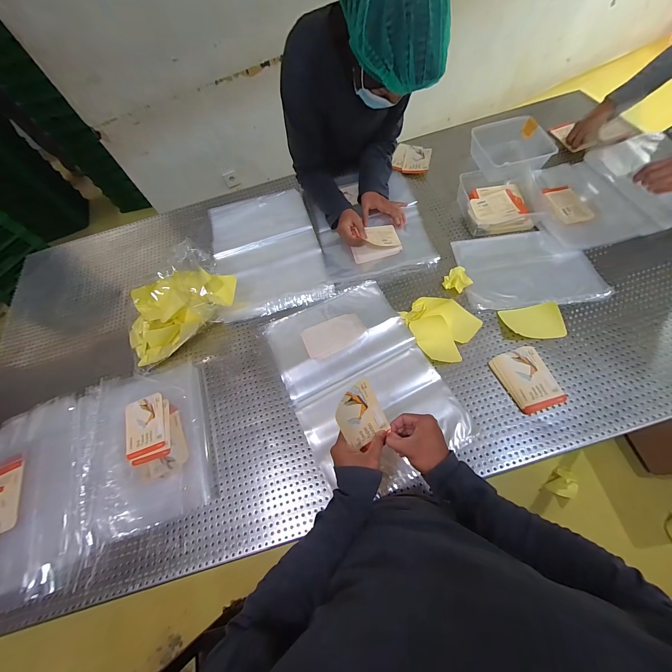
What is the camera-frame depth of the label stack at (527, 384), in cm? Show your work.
Opposite edges: (507, 351), (546, 409)
Real size parallel to the image plane ≈ 15.0 cm
Size in pixels = √((546 - 507)² + (409 - 351)²) = 70 px
Focal length ≈ 290 px
Distance = focal length × real size / size in pixels = 290 × 15.0 / 70 = 62.1 cm
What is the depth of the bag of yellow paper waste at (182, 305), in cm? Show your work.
Opposite edges: (232, 275), (139, 369)
Real size parallel to the image plane ≈ 32.8 cm
Size in pixels = √((232 - 139)² + (369 - 275)²) = 132 px
Distance = focal length × real size / size in pixels = 290 × 32.8 / 132 = 72.1 cm
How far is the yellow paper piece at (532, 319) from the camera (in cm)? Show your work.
Opposite edges: (500, 320), (560, 310)
Real size parallel to the image plane ≈ 14.1 cm
Size in pixels = √((560 - 500)² + (320 - 310)²) = 61 px
Distance = focal length × real size / size in pixels = 290 × 14.1 / 61 = 67.0 cm
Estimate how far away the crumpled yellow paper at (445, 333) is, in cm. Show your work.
Opposite edges: (399, 313), (461, 360)
Real size parallel to the image plane ≈ 18.7 cm
Size in pixels = √((461 - 399)² + (360 - 313)²) = 78 px
Distance = focal length × real size / size in pixels = 290 × 18.7 / 78 = 69.5 cm
